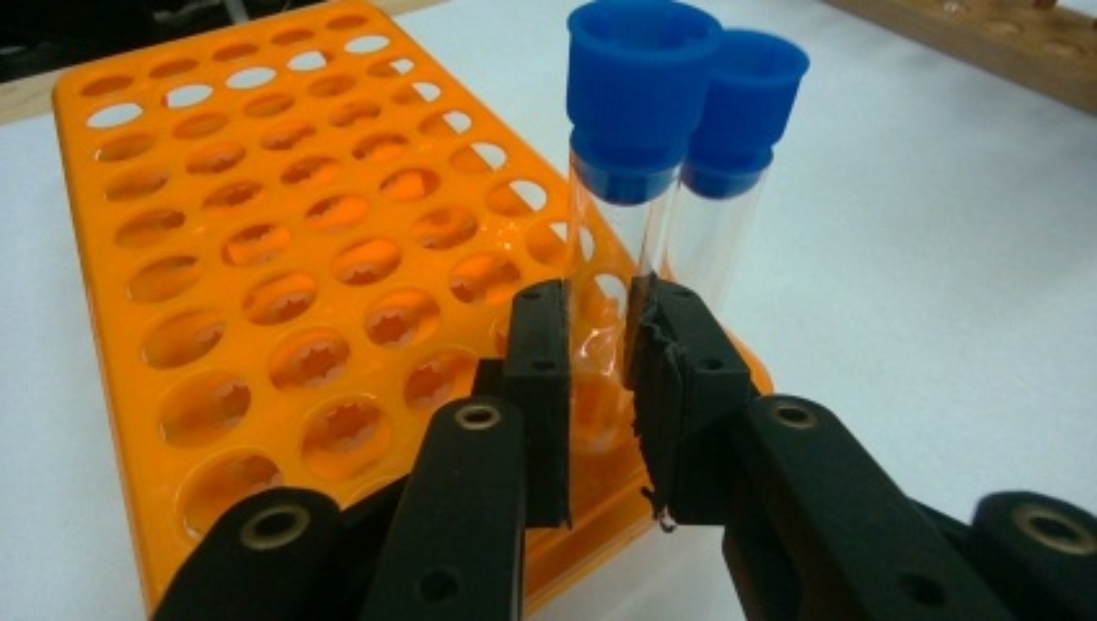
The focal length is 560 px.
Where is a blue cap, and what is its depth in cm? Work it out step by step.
Position in the image: (759, 71)
Endpoints: (720, 198), (770, 34)
Apparent size = sqrt((770 - 720)**2 + (198 - 34)**2) = 171 px
Actual size ~ 2.1 cm
Distance from the camera = focal length * actual size / apparent size = 560 * 2.1 / 171 = 6.9 cm
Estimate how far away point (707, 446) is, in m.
0.08
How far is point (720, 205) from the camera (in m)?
0.07
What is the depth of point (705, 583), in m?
0.14
